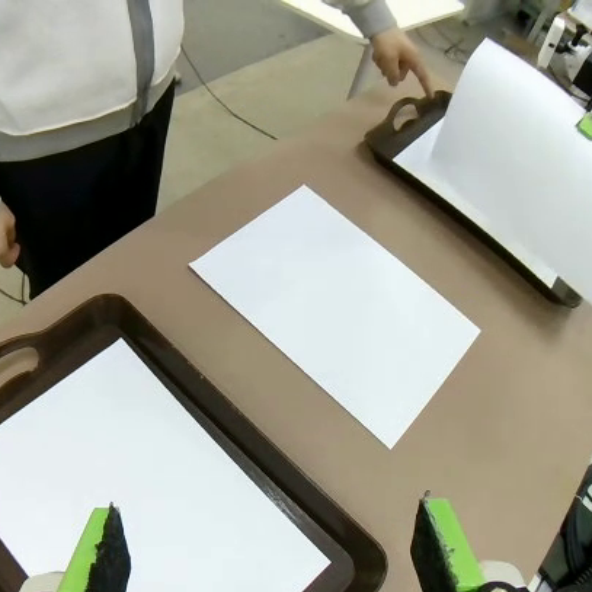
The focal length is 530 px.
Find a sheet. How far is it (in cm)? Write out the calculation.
Position in the image: (368, 330)
Endpoints: (249, 222), (436, 390)
Size in pixels = sqrt((436 - 249)^2 + (390 - 222)^2) = 251 px
Real size ≈ 29.5 cm
Distance = focal length * real size / size in pixels = 530 * 29.5 / 251 = 62.3 cm
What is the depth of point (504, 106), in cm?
51.0
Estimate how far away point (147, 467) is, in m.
0.467
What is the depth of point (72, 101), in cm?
54.1
